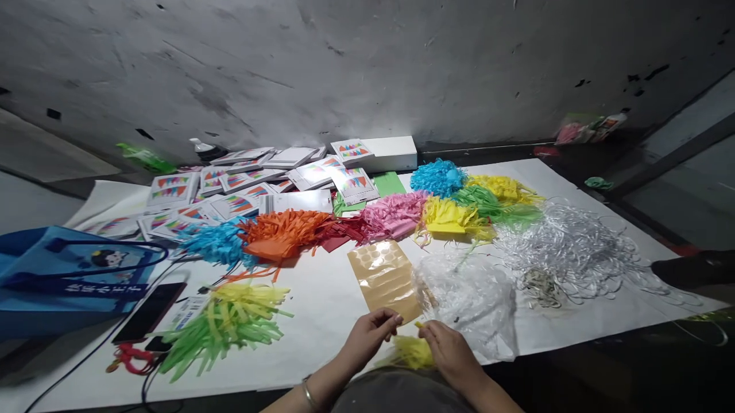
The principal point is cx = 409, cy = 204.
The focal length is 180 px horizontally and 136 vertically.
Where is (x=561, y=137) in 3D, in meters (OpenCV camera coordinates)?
(0.873, -0.514, 1.042)

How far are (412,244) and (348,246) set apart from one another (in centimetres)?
22.2

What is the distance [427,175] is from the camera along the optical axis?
2.675 feet

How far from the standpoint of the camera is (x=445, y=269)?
537 millimetres

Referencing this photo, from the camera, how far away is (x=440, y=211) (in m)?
0.659

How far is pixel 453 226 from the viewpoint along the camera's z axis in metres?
0.619

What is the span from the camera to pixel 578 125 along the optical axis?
0.944 meters

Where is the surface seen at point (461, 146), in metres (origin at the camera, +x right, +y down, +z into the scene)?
(0.310, -0.470, 1.083)

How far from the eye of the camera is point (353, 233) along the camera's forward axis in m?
0.652

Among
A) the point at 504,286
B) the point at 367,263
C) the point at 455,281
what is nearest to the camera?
the point at 504,286

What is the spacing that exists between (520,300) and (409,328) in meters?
0.308

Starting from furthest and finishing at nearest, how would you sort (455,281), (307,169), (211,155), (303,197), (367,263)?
(211,155) → (307,169) → (303,197) → (367,263) → (455,281)

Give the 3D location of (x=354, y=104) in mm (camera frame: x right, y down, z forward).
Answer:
(-250, -604, 821)

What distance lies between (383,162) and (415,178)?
0.638ft

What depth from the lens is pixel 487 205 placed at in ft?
2.262

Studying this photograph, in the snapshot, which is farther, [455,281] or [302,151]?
[302,151]

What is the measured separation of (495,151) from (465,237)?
82.9 centimetres

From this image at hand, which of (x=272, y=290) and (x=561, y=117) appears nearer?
(x=272, y=290)

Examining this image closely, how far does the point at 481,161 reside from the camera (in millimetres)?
983

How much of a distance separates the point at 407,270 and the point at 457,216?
0.947 feet

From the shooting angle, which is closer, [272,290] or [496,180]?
[272,290]

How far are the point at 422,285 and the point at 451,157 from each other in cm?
91.8

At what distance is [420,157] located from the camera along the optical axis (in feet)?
3.690
